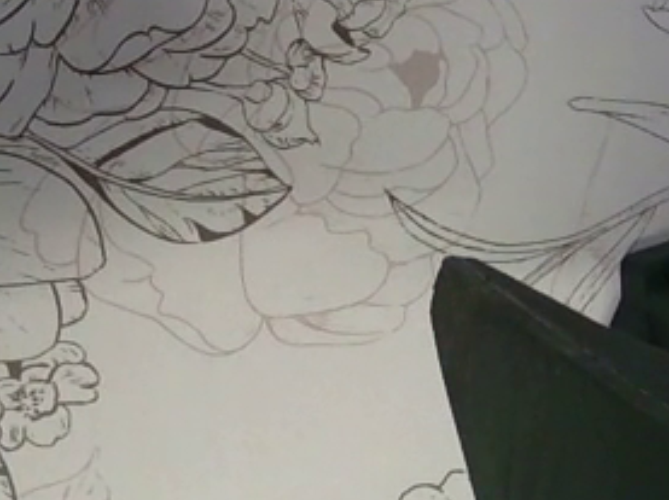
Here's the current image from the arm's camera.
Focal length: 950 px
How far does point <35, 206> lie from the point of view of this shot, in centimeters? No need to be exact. 18
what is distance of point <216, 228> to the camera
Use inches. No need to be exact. 8
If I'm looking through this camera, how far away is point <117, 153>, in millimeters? 186
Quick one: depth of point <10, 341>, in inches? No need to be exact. 7
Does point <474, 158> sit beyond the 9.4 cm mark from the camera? yes
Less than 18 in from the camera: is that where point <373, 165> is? yes
